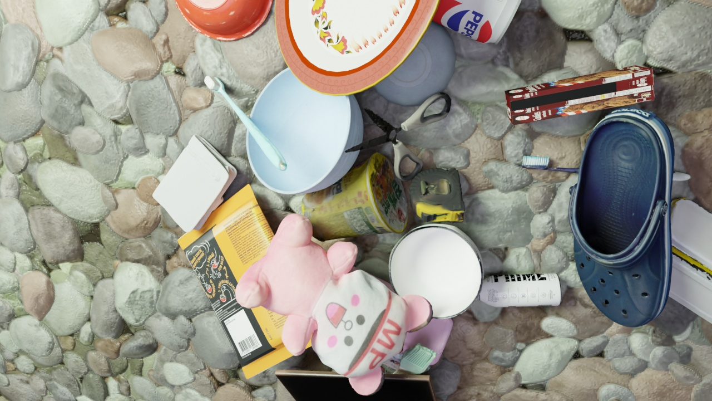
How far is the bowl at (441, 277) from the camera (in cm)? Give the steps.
Endpoints: (438, 223), (438, 319)
Physical span ≈ 11.9 cm
Apparent span = 319 − 223 = 96 px
Focal length ≈ 510 px
Depth = focal length × physical span ÷ apparent span = 510 × 11.9 ÷ 96 = 63.2 cm
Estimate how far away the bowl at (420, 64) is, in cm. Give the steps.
Endpoints: (447, 31), (386, 99)
Physical span ≈ 10.4 cm
Apparent span = √((447 − 386)² + (99 − 31)²) = 91 px
Depth = focal length × physical span ÷ apparent span = 510 × 10.4 ÷ 91 = 58.3 cm
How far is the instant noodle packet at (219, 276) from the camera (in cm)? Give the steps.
Endpoints: (213, 211), (287, 358)
Physical span ≈ 22.0 cm
Apparent span = √((287 − 213)² + (358 − 211)²) = 165 px
Depth = focal length × physical span ÷ apparent span = 510 × 22.0 ÷ 165 = 68.0 cm
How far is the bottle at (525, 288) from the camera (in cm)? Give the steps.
Endpoints: (480, 291), (561, 290)
Physical span ≈ 10.4 cm
Apparent span = √((561 − 480)² + (291 − 290)²) = 81 px
Depth = focal length × physical span ÷ apparent span = 510 × 10.4 ÷ 81 = 65.5 cm
